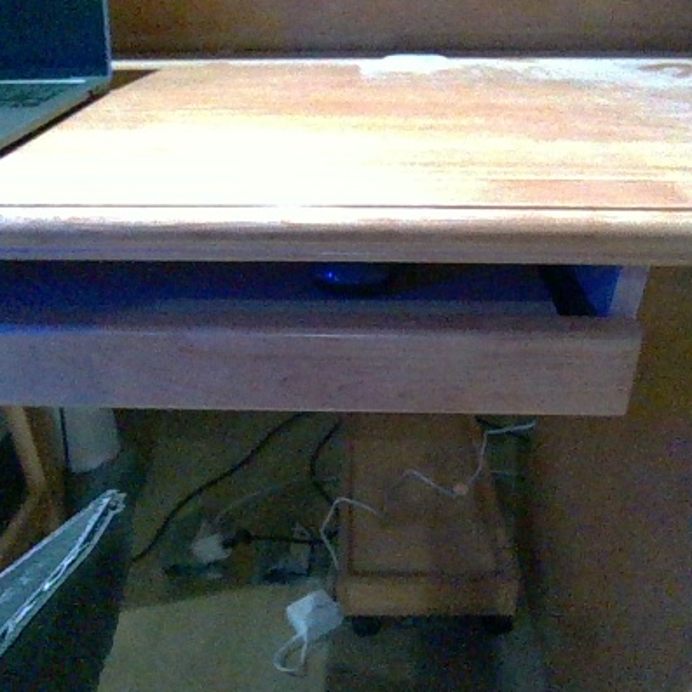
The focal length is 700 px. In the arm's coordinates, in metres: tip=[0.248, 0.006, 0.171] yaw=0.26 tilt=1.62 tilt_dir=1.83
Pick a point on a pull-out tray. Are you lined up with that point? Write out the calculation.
Pull-out tray: at (213, 365)
Where the gripper would land, going straight down: (404, 674)
Error right in the picture ≈ -0.081 m
Error up in the picture ≈ 0.235 m
Picture right, in the arm's axes = (cos(yaw), sin(yaw)) = (cos(0.26), sin(0.26)) = (0.966, 0.257)
Picture up, in the arm's axes = (-sin(yaw), cos(yaw)) = (-0.257, 0.966)
Move = error right * picture right + error up * picture up = -0.081 * (0.966, 0.257) + 0.235 * (-0.257, 0.966) = (-0.139, 0.206) m
Goal = tip + move = (0.248, 0.006) + (-0.139, 0.206) = (0.109, 0.212) m
Distance to move = sqrt((-0.139)^2 + 0.206^2) = 0.249 m
Lined up (within 0.02 m)? 0.249 >= 0.02, so no
